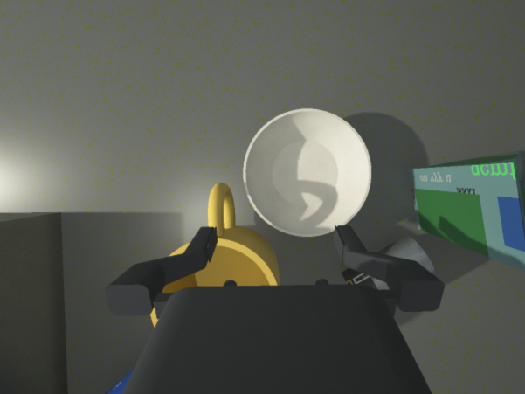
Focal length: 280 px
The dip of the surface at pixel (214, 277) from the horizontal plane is 0 degrees.
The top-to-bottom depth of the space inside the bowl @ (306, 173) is 2.2 cm.
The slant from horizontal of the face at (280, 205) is 44 degrees.
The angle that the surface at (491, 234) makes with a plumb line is 0 degrees.
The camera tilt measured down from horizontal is 83 degrees.
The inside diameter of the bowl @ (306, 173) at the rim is 9.1 cm.
